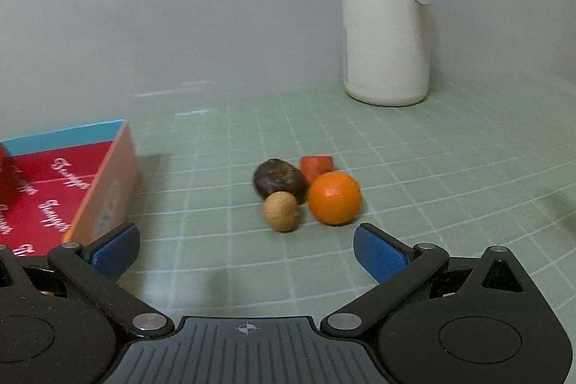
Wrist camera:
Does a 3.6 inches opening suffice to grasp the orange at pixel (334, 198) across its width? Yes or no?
yes
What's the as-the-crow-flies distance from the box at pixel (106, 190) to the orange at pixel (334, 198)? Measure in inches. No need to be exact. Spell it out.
six inches
